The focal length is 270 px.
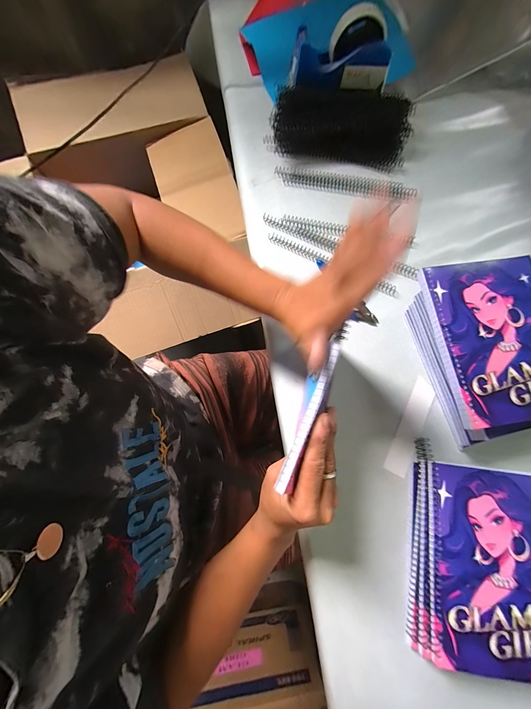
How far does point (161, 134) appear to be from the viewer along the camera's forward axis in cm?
64.1

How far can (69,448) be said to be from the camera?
179 millimetres

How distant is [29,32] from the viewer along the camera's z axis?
1.989 ft

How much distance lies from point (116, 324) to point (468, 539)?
0.64 m

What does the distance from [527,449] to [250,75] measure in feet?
2.50

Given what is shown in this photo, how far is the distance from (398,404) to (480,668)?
0.875 ft

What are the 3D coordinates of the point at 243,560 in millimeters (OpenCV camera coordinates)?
(-22, 200, 266)

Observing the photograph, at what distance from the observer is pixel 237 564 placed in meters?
0.27

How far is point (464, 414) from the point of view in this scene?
12.11 inches

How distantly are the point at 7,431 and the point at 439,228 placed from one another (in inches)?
22.70

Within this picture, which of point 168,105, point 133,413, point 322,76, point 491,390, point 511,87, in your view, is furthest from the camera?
point 168,105

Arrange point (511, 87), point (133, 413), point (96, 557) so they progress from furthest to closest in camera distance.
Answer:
point (511, 87), point (133, 413), point (96, 557)

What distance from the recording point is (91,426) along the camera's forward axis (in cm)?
19.9

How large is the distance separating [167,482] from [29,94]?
910mm

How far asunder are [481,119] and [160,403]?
725 mm

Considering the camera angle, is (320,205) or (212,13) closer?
(320,205)

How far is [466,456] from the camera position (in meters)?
0.36

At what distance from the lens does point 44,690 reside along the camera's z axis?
5.44 inches

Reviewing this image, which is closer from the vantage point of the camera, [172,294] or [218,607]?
[218,607]

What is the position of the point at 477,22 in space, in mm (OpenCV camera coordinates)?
(395, -620, 509)

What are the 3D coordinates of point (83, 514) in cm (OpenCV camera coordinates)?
(-12.4, 10.9, 18.5)

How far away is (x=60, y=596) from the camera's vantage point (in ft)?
0.51
